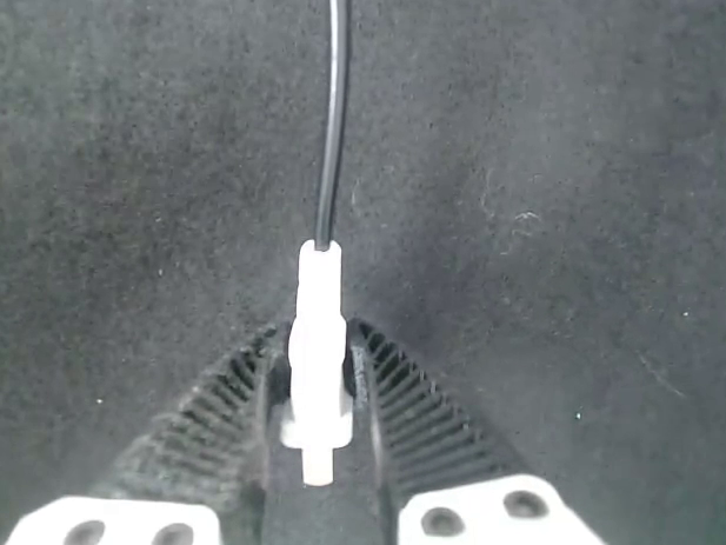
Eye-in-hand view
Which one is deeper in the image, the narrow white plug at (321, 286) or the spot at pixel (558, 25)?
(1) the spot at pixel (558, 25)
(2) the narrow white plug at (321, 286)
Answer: 1
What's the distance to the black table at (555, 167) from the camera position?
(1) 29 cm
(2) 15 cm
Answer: 2
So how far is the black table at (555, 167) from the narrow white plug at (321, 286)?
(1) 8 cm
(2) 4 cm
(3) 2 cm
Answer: 1
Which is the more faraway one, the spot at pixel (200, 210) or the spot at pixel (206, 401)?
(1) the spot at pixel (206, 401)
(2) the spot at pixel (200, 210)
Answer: 2
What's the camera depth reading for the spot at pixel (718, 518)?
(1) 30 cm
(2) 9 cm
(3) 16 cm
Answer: 3
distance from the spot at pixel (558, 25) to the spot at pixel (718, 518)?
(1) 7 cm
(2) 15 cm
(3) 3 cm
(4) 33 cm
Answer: 2
